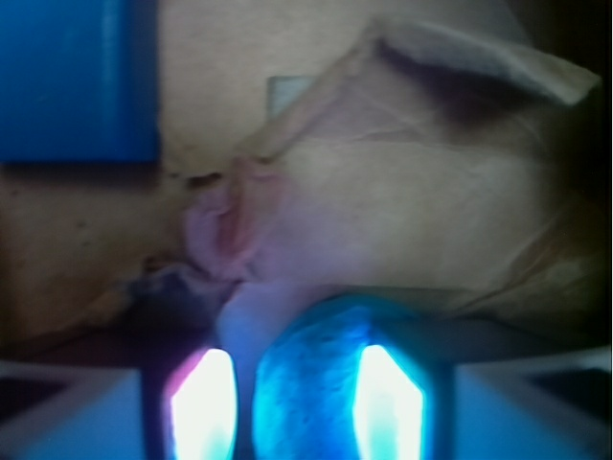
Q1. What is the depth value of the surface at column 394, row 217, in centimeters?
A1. Roughly 4.8 cm from the viewpoint.

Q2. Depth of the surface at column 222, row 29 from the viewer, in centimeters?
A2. The depth is 4.0 cm.

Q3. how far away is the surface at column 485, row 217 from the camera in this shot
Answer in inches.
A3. Its depth is about 2.0 in.

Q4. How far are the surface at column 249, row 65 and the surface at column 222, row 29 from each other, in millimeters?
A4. 6 mm

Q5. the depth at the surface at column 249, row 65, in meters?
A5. Approximately 0.041 m.

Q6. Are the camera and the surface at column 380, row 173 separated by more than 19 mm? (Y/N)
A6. Y

